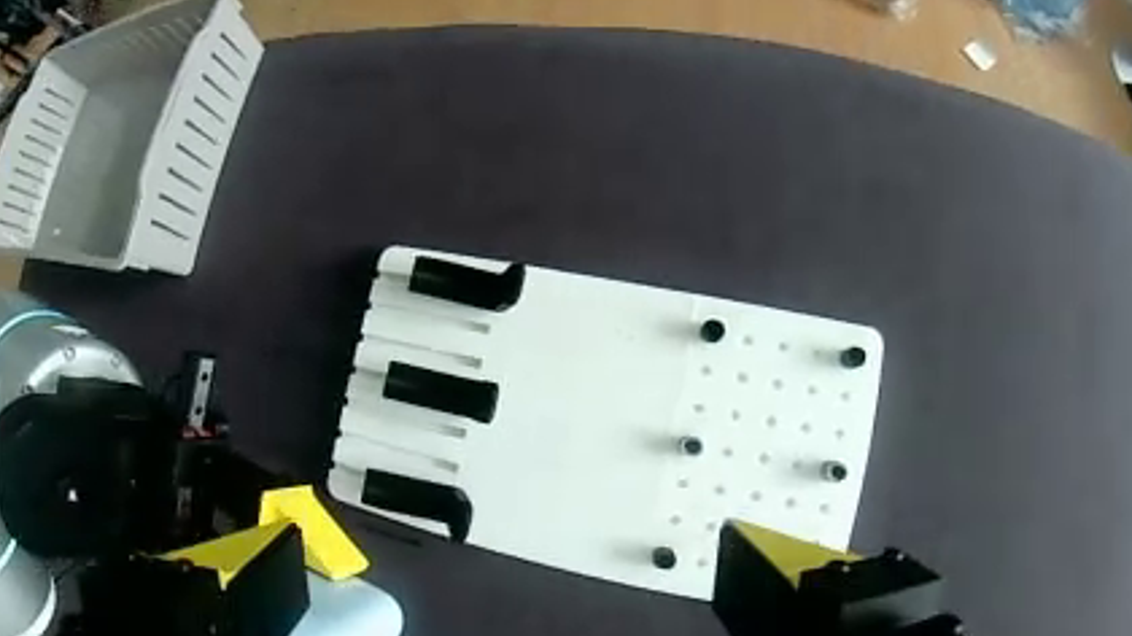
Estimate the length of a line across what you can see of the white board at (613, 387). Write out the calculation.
Actual size ≈ 15.7 cm
Edge pixels: (579, 571), (632, 285)
Apparent size = √((632 − 579)² + (571 − 285)²) = 291 px
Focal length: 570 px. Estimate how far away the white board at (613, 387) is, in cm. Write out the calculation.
Depth = focal length × actual size ÷ apparent size = 570 × 15.7 ÷ 291 = 30.8 cm
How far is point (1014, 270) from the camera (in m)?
0.260
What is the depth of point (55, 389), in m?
0.216
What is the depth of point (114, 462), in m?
0.190
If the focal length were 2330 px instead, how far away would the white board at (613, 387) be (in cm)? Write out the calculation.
Depth = focal length × actual size ÷ apparent size = 2330 × 15.7 ÷ 291 = 125.7 cm
